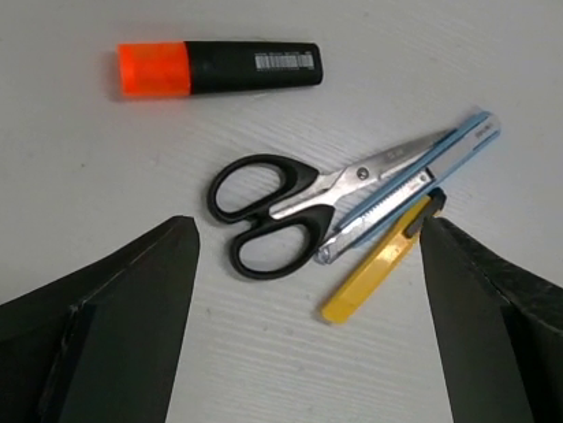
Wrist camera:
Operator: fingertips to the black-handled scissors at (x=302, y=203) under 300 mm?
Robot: Yes.
